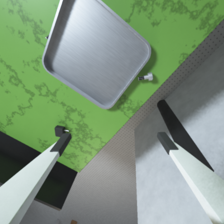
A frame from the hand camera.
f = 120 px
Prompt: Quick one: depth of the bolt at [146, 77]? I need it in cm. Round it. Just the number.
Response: 28

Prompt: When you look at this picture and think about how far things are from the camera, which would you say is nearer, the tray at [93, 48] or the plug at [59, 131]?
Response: tray

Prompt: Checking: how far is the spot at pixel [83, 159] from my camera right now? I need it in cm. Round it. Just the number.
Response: 47

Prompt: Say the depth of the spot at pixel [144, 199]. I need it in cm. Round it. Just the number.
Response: 55

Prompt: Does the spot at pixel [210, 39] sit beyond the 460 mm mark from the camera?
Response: yep

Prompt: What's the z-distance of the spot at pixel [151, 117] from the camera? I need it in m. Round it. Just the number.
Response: 0.98

